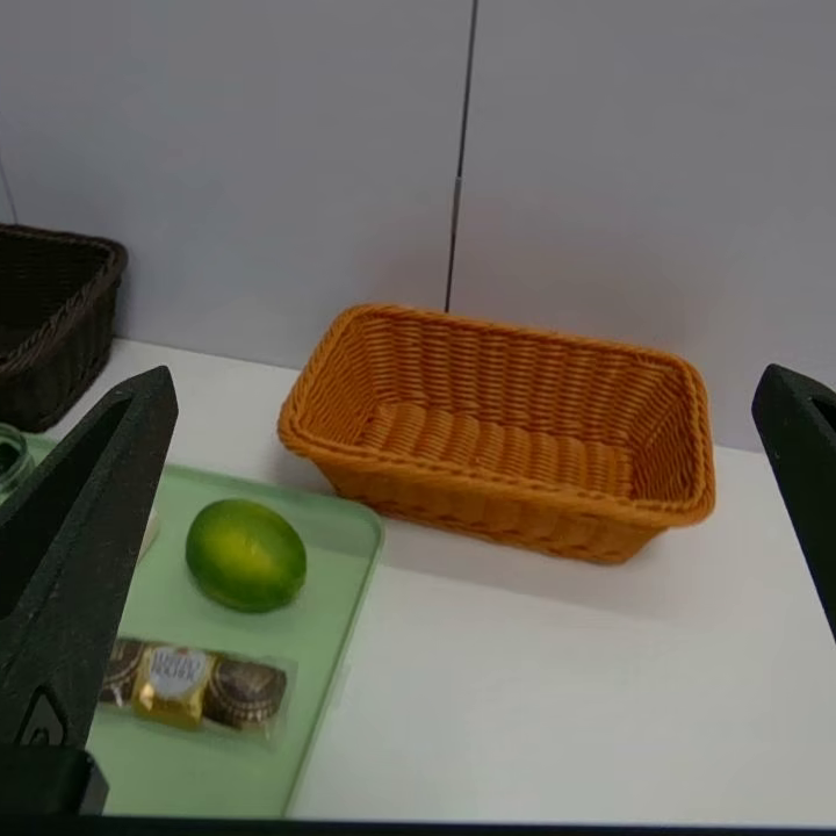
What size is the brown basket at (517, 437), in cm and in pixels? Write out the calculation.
Physical size ≈ 28.8 cm
Opposite edges: (289, 398), (713, 471)
Size in the image = √((713 − 289)² + (471 − 398)²) = 430 px
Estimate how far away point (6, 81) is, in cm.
59.3
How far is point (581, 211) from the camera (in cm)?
54.8
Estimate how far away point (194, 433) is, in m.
0.630
